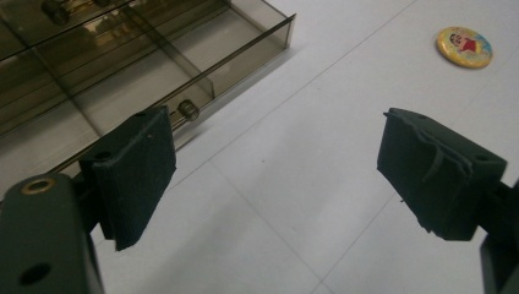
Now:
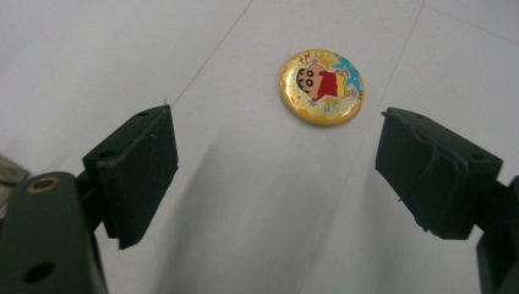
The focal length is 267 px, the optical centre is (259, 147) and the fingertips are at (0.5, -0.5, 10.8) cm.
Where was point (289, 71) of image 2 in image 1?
[445, 33]
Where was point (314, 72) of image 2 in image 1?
[461, 37]
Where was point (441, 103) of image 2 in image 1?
out of view
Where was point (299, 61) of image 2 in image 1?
[451, 30]
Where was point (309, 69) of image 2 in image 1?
[458, 35]
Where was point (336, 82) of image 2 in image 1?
[475, 45]
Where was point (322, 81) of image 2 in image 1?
[466, 42]
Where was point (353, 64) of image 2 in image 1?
[487, 39]
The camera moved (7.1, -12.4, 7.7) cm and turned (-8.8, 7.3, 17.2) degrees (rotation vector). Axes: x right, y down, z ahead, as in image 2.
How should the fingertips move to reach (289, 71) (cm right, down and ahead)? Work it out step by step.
Same point in image 1: (445, 33)
Lens distortion: small
Corrected for the turn = (445, 33) rotated by (8.8, -7.3, -17.2) degrees = (366, -56)
Parallax in y = -56 − 71 = -127 px
Pixels from centre = -56 − 147 = -203 px
Depth = (focal length × move down − pixels from centre × move ahead) ÷ parallax = (267 × (-12.4) − (-203) × 7.7) ÷ (-127) = (-3310.8 − (-1563.1)) ÷ (-127) = -1747.7 ÷ (-127) = 13.8 cm
Right of the camera = (x − centre x) × depth ÷ focal length = (289 − 259) × 13.8 ÷ 267 = 1.6 cm
Down from the camera = (y − centre y) × depth ÷ focal length = (71 − 147) × 13.8 ÷ 267 = -3.9 cm
Offset = (right, down, depth) − fingertips = (1.6, -3.9, 13.8) − (0.5, -0.5, 10.8) = (1.1, -3.4, 3.0) cm
Would the fingertips close on that exact spot? no
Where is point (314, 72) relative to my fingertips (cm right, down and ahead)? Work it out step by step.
Same point in image 1: (461, 37)
Lens distortion: small
Corrected for the turn = (461, 37) rotated by (8.8, -7.3, -17.2) degrees = (381, -56)
Parallax in y = -56 − 72 = -128 px
Pixels from centre = -56 − 147 = -203 px
Depth = (focal length × move down − pixels from centre × move ahead) ÷ parallax = (267 × (-12.4) − (-203) × 7.7) ÷ (-128) = (-3310.8 − (-1563.1)) ÷ (-128) = -1747.7 ÷ (-128) = 13.7 cm
Right of the camera = (x − centre x) × depth ÷ focal length = (314 − 259) × 13.7 ÷ 267 = 2.8 cm
Down from the camera = (y − centre y) × depth ÷ focal length = (72 − 147) × 13.7 ÷ 267 = -3.8 cm
Offset = (right, down, depth) − fingertips = (2.8, -3.8, 13.7) − (0.5, -0.5, 10.8) = (2.3, -3.3, 2.9) cm
Would the fingertips close on that exact spot? no
